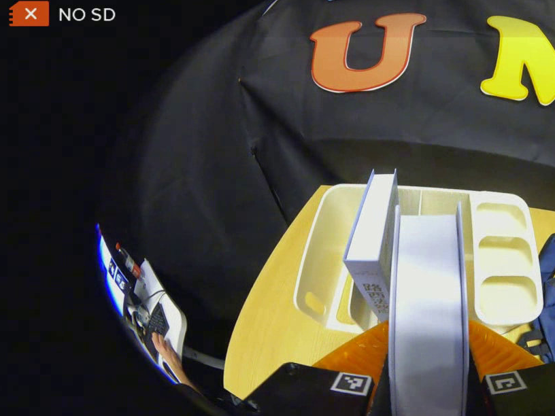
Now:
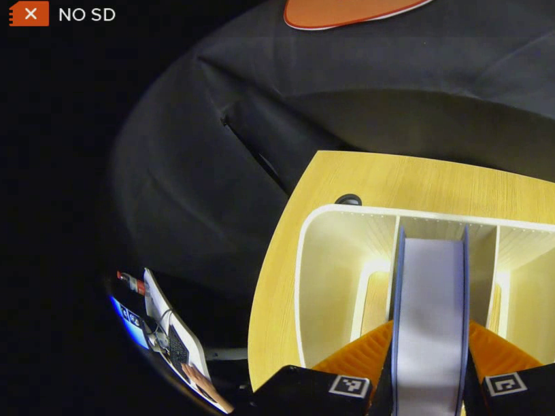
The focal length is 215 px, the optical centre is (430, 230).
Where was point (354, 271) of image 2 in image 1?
[343, 245]
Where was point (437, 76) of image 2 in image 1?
[399, 131]
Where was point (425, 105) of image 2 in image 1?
[393, 151]
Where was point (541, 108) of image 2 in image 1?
[462, 144]
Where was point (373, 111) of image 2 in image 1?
[361, 155]
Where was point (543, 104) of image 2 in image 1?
[463, 141]
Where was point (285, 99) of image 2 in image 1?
[303, 142]
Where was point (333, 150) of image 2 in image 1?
[331, 185]
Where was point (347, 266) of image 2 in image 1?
[339, 236]
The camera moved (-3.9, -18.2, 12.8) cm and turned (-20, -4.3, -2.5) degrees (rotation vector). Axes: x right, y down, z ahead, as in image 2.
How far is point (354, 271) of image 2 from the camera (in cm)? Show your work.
In image 1: (343, 245)
Lens distortion: too large to triangulate
Depth by eye ≈ 28.1 cm
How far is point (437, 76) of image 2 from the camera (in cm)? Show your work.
In image 1: (399, 131)
Lens distortion: too large to triangulate
Depth by eye ≈ 23.1 cm
